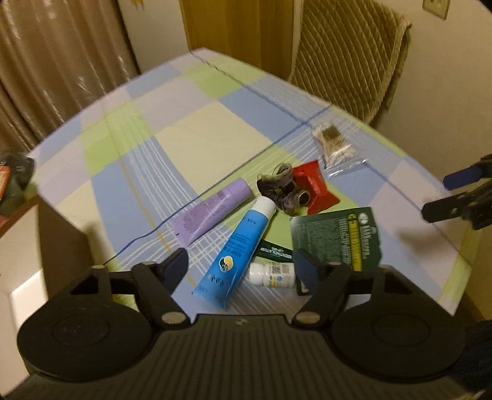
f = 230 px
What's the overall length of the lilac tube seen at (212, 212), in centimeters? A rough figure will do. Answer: I make the lilac tube seen at (212, 212) about 11 cm.
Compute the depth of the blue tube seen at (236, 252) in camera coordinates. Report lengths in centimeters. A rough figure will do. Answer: About 24 cm from the camera.
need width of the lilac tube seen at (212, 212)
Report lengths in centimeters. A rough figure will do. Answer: Approximately 3 cm.
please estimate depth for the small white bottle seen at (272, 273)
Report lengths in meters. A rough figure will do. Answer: Approximately 0.22 m.
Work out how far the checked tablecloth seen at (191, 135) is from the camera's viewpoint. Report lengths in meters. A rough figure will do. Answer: The depth is 0.38 m.
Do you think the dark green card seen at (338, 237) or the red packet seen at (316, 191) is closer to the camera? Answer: The dark green card is in front.
